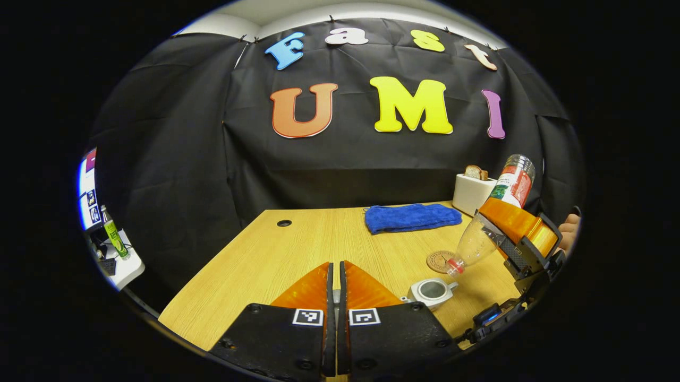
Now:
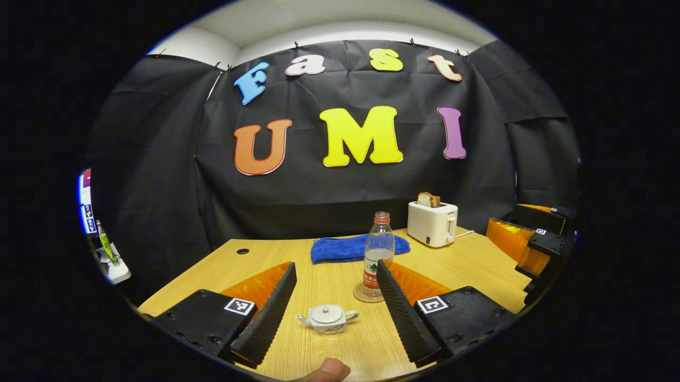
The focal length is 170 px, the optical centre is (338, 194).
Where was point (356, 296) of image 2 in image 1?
[432, 267]
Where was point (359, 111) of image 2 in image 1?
[409, 82]
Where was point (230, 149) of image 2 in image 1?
[266, 112]
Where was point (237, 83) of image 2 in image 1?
[269, 51]
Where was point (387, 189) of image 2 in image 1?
[437, 158]
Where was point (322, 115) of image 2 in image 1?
[372, 81]
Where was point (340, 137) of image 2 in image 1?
[392, 103]
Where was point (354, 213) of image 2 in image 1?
[404, 180]
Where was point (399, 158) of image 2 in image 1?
[449, 130]
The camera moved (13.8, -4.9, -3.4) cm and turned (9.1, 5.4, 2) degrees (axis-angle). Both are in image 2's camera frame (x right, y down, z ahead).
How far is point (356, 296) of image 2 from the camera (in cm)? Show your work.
In image 1: (432, 267)
Lens distortion: too large to triangulate
Estimated depth ≈ 32.1 cm
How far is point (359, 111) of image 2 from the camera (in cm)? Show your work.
In image 1: (409, 82)
Lens distortion: too large to triangulate
Estimated depth ≈ 65.4 cm
